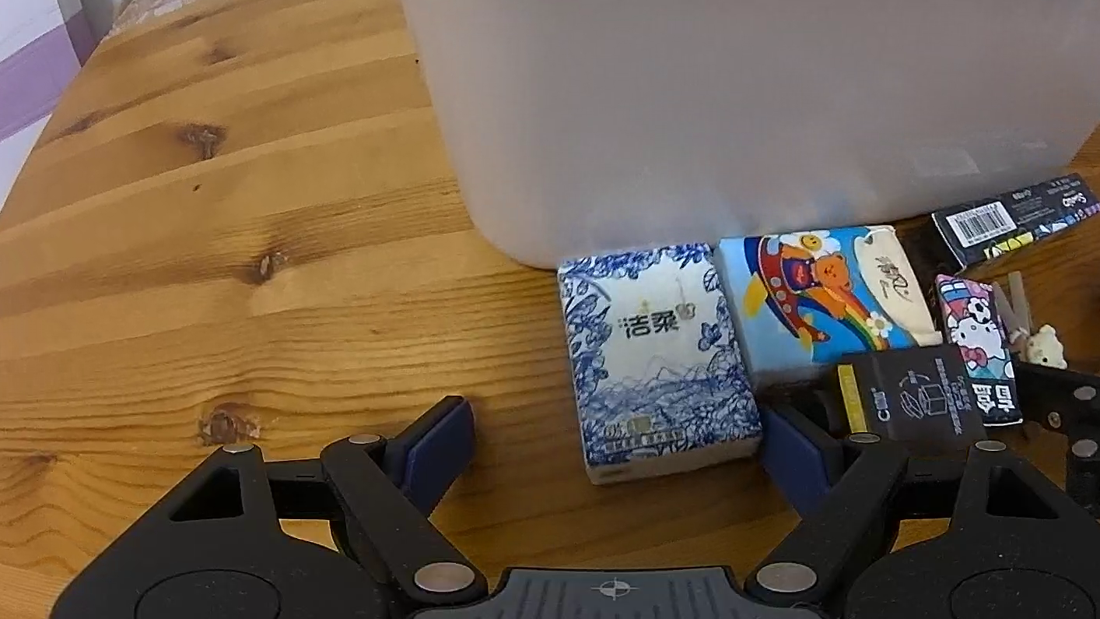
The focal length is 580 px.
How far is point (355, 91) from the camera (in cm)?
25.4
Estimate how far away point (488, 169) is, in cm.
14.6
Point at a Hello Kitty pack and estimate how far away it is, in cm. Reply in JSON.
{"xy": [969, 316], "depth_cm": 16.0}
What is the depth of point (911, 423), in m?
0.132
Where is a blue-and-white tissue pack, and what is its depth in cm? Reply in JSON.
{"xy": [663, 390], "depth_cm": 14.8}
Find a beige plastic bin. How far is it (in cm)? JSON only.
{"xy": [680, 17], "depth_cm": 10.6}
